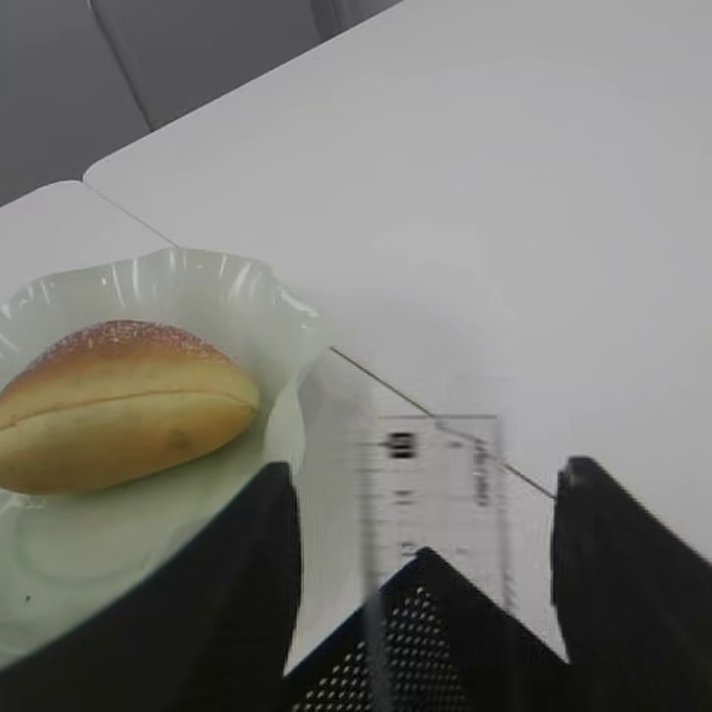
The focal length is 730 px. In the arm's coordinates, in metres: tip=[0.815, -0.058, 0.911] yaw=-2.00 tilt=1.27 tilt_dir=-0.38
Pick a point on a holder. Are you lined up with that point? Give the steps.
Holder: pixel (441, 653)
Where the gripper would land if lowered straight down: (453, 599)
Gap right in the image ≈ -0.006 m
Gap up in the image ≈ 0.001 m
Image right, in the arm's axes = (cos(yaw), sin(yaw)) = (cos(-2.00), sin(-2.00)) = (-0.416, -0.909)
Image up, in the arm's axes = (-sin(yaw), cos(yaw)) = (0.909, -0.416)
Move = gap right × image right + gap up × image up = -0.006 × (-0.416, -0.909) + 0.001 × (0.909, -0.416) = (0.003, 0.005) m
Target = tip + move = (0.815, -0.058) + (0.003, 0.005) = (0.818, -0.053) m
Distance to move = √(0.003² + 0.005²) = 0.006 m
Lined up (within 0.02 m)? 0.006 < 0.02, so yes
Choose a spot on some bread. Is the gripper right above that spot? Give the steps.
Bread: pixel (116, 402)
Where the gripper would land if lowered straight down: (453, 599)
Gap right in the image ≈ -0.140 m
Gap up in the image ≈ 0.132 m
Image right, in the arm's axes = (cos(yaw), sin(yaw)) = (cos(-2.00), sin(-2.00)) = (-0.416, -0.909)
Image up, in the arm's axes = (-sin(yaw), cos(yaw)) = (0.909, -0.416)
Move = gap right × image right + gap up × image up = -0.140 × (-0.416, -0.909) + 0.132 × (0.909, -0.416) = (0.178, 0.072) m
Target = tip + move = (0.815, -0.058) + (0.178, 0.072) = (0.993, 0.014) m
Distance to move = √(0.178² + 0.072²) = 0.192 m
Lined up (within 0.02 m)? 0.192 ≥ 0.02, so no
